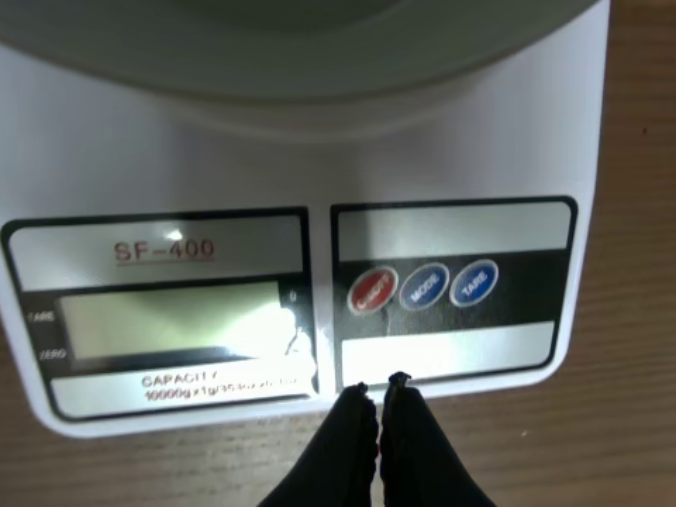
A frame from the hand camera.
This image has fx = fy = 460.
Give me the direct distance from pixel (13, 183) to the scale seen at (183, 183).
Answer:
35 mm
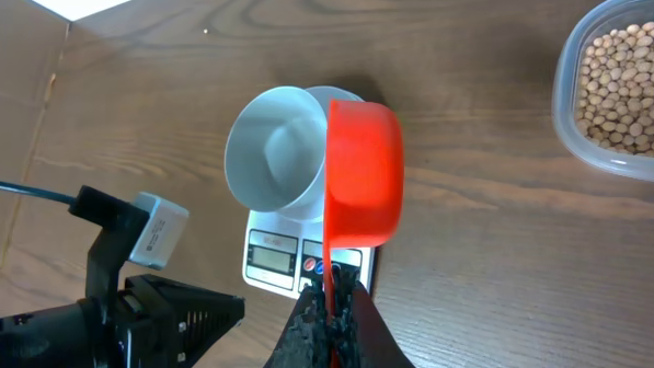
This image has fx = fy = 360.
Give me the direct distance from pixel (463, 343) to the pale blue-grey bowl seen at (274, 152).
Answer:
251 mm
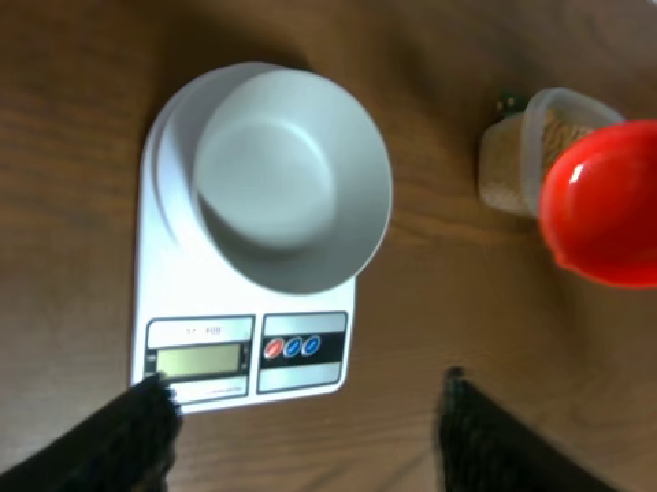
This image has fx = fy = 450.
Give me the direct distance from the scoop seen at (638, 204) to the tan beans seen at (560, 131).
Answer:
258 mm
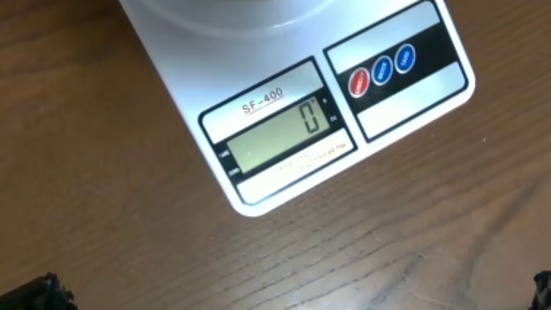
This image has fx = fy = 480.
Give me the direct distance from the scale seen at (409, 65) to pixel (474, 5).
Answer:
65 mm
